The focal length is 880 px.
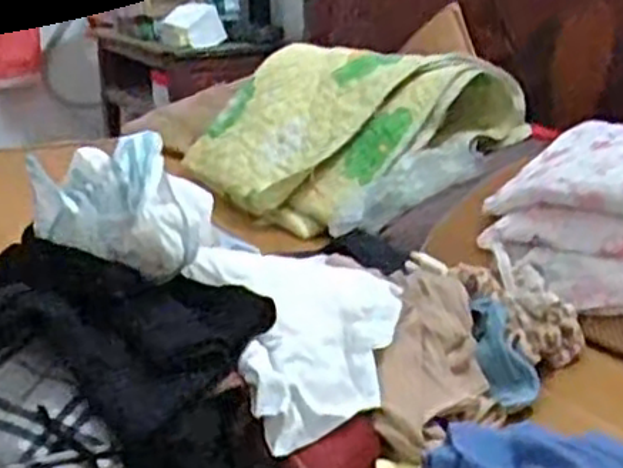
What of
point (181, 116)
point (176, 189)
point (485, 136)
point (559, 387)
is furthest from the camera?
point (181, 116)

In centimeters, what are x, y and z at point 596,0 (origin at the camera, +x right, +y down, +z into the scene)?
(47.6, -38.9, 146.1)

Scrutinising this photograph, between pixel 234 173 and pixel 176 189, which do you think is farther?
pixel 234 173

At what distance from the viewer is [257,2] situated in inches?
104.93

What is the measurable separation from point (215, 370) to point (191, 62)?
1.94 metres

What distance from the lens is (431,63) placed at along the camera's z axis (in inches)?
58.87

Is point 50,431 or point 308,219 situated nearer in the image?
point 50,431

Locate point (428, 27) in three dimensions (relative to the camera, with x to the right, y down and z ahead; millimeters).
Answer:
(245, -432, 1843)

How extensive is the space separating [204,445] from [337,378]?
14.6 cm

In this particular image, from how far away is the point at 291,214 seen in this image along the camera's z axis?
145.8 cm

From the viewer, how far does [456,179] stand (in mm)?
1323

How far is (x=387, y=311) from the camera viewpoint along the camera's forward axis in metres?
0.86

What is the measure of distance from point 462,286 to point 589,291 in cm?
16.1

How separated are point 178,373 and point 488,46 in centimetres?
117.8

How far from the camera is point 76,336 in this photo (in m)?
0.71

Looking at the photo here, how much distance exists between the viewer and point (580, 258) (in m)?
1.05

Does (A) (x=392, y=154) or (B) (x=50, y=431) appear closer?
(B) (x=50, y=431)

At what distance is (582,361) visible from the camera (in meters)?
0.98

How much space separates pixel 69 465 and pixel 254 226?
0.94 m

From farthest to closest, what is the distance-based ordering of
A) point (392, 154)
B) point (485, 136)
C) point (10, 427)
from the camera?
point (485, 136) → point (392, 154) → point (10, 427)

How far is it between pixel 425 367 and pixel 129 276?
298mm

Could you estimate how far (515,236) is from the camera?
111.1cm

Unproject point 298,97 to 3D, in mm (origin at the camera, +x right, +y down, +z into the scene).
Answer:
(-23, -250, 1622)
